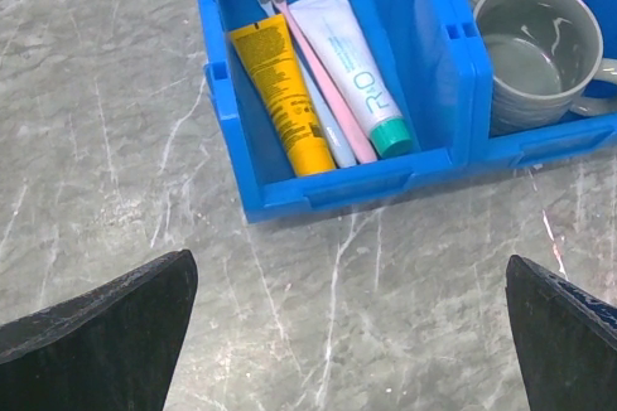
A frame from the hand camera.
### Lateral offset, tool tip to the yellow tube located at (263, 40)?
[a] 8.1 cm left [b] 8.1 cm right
[a]

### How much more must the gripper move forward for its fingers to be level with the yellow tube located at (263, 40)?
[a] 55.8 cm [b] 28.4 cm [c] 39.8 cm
[b]

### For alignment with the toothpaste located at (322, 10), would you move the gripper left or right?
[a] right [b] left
[b]

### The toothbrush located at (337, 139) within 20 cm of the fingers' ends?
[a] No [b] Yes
[a]

